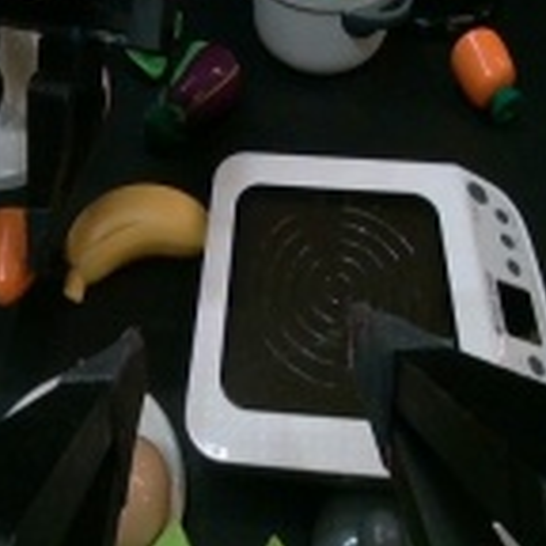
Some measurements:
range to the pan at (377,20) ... 42.3 centimetres
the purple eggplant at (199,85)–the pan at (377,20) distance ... 13.1 centimetres
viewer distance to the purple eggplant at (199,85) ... 40.9 centimetres
